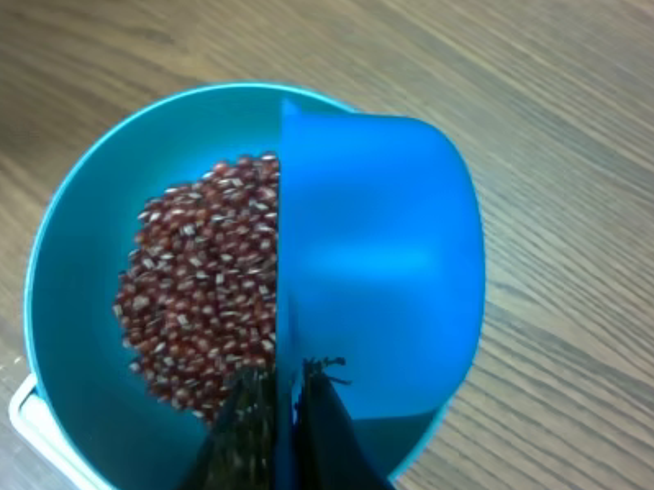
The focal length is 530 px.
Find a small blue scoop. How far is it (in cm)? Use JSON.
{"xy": [379, 300], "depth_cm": 11.2}
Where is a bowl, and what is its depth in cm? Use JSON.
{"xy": [135, 440], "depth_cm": 21.5}
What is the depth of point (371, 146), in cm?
12.5
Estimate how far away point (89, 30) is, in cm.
32.8
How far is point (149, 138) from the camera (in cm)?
22.1
